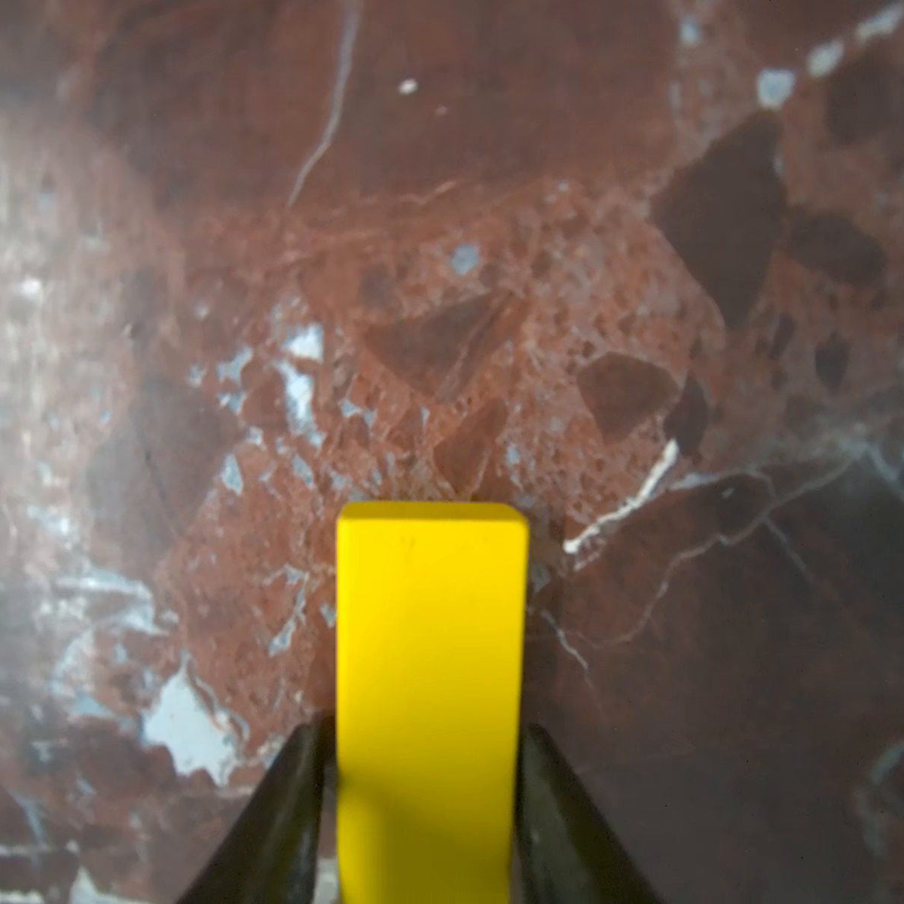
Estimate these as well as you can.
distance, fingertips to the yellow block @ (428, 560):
3.9 cm
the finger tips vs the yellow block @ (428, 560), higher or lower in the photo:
lower
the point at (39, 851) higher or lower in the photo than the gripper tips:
lower
